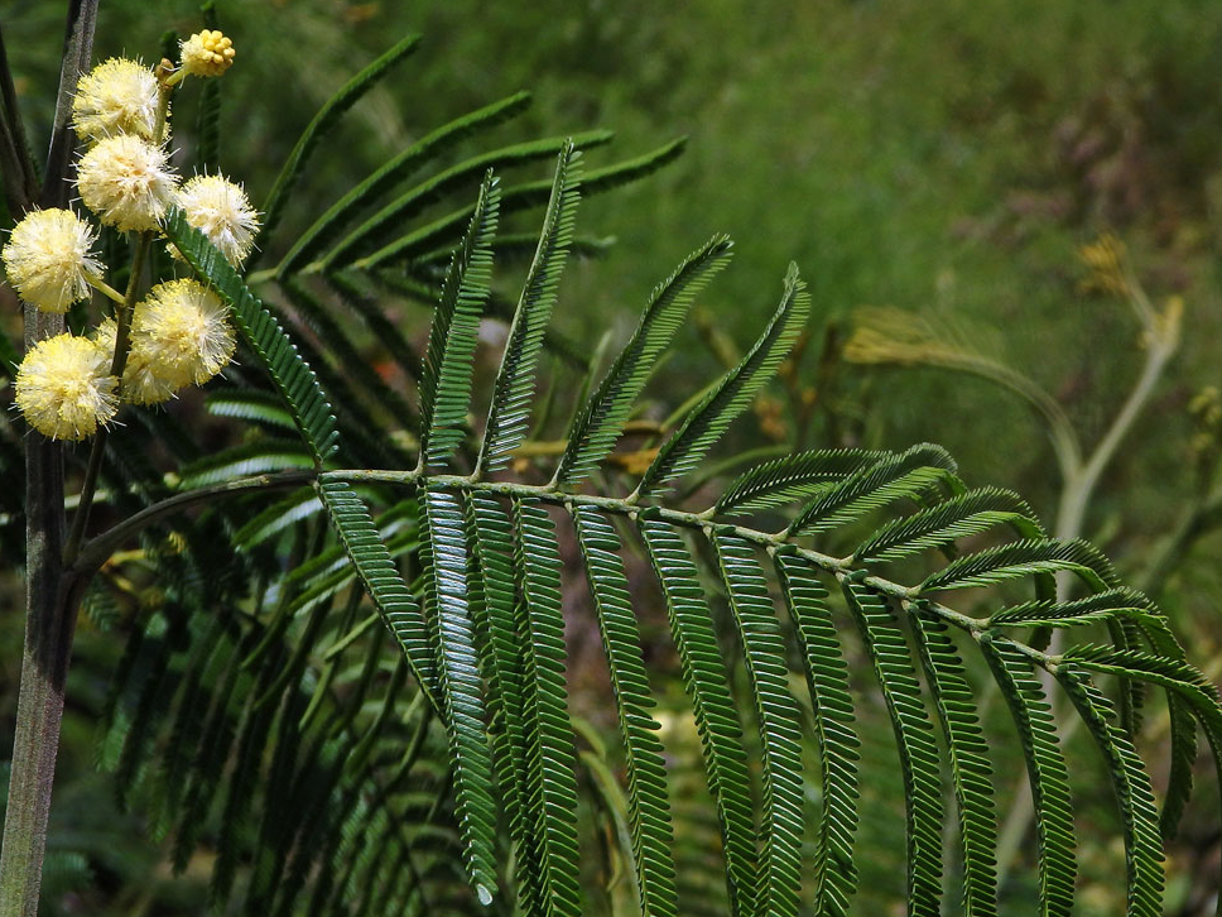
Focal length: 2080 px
Is the yellow flower ball at (67, 387) set back farther from the camera than the spot at (331, 263)? Write 1 for yes and 0 for no.
=> 0
what is distance of the spot at (799, 513) to the camera
In inches, please. Leave out the unit.
=> 6.9
I want to know how far the cream puffball flower at (182, 332) is from the camera. In inches, please. Leave out the unit.
=> 6.6
Could you estimate how far the flower cluster at (135, 210) is from the camera? In inches, please. Leave out the unit.
=> 6.5
What depth would a depth sensor at the camera report for the spot at (53, 403)? In inches, please. Leave out the unit.
=> 6.5
Depth estimate for the spot at (937, 637), please. In inches, please. Leave out the unit.
=> 6.8
Kindly provide the distance between the flower cluster at (135, 210) and the yellow flower ball at (67, 387). In inches, please. Leave out the unit.
=> 0.6
